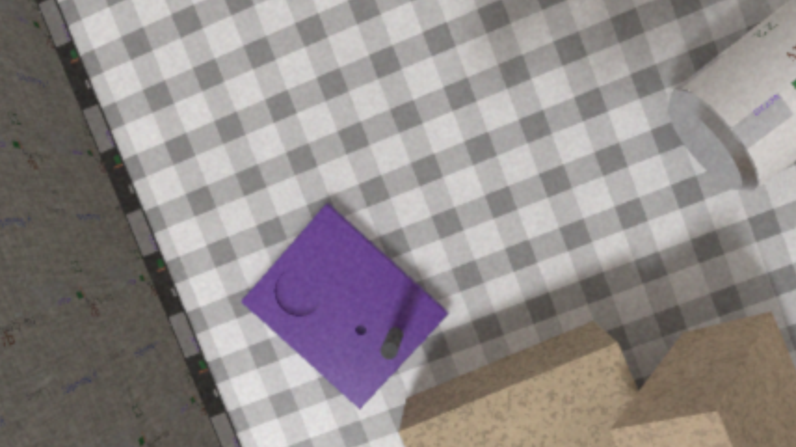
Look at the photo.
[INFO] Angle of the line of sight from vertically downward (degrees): 4
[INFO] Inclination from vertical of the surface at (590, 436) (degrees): 90
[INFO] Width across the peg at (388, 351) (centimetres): 0.7
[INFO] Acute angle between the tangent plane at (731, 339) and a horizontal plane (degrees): 90
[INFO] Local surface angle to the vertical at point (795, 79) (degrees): 82
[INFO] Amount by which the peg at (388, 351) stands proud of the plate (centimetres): 3.9
